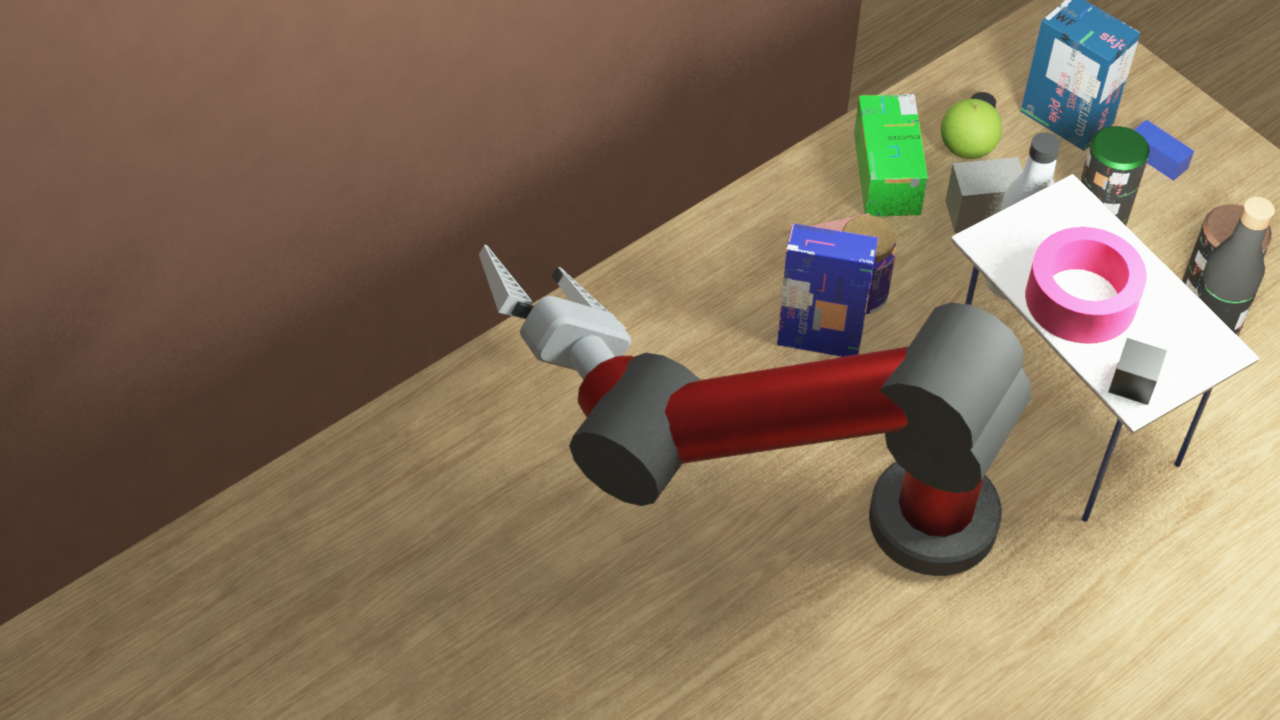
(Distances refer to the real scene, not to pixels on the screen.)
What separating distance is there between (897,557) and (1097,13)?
715mm

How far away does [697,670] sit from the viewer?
1.914 meters

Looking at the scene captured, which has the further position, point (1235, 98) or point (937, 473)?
point (1235, 98)

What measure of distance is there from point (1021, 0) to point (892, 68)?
294mm

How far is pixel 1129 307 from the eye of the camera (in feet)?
6.083

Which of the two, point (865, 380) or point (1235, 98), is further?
point (1235, 98)

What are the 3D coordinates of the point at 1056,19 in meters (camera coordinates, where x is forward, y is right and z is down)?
(2.236, 0.484, -0.395)

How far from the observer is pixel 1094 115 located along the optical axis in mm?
2272

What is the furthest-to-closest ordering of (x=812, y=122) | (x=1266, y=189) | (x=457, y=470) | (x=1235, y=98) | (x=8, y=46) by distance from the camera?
(x=1235, y=98) > (x=812, y=122) > (x=1266, y=189) > (x=457, y=470) > (x=8, y=46)

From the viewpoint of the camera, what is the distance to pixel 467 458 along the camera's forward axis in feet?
6.762

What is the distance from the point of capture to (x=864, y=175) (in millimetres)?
2255

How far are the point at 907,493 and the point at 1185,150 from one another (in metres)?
0.635

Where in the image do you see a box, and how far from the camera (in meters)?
[1079,71], 2.243 meters

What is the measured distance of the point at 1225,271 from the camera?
2021 mm

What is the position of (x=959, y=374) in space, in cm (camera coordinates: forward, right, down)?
(177.0, 29.4, 1.3)

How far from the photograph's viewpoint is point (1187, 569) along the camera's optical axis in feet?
6.505

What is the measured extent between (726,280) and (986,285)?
29.7 cm

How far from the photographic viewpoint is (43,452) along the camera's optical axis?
2.377 m
